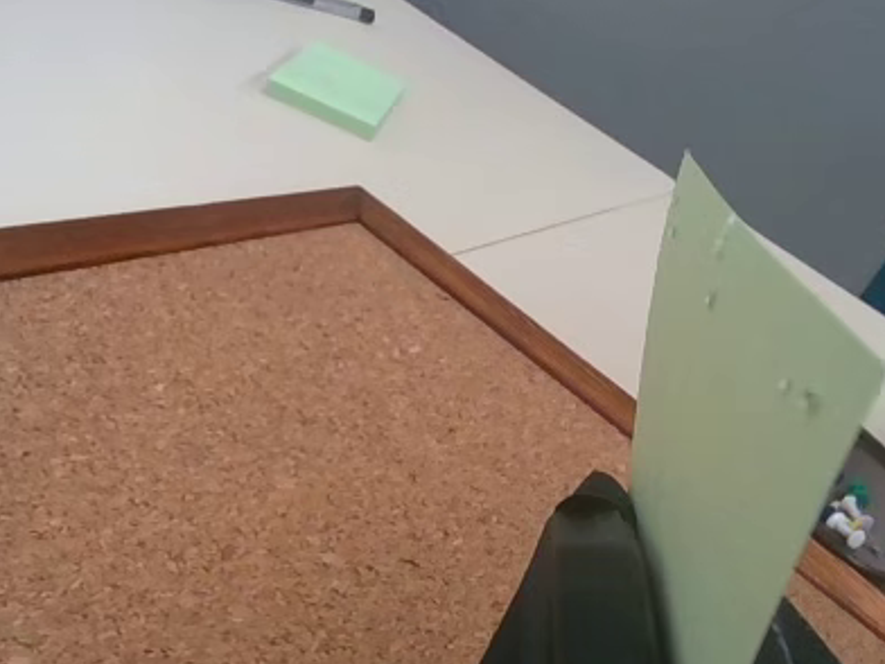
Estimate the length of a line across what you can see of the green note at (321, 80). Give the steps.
True size ≈ 5.3 cm
Edges: (283, 63), (390, 112)
Size in the image = √((390 − 283)² + (112 − 63)²) = 118 px
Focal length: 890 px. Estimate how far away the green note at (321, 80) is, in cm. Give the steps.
Distance from the camera = focal length × true size / size in the image = 890 × 5.3 / 118 = 40.0 cm
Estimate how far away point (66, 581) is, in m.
0.159
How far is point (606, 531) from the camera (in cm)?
8.2
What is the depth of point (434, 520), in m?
0.212
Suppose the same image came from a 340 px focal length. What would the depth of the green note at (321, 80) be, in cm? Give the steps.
Distance from the camera = focal length × true size / size in the image = 340 × 5.3 / 118 = 15.3 cm
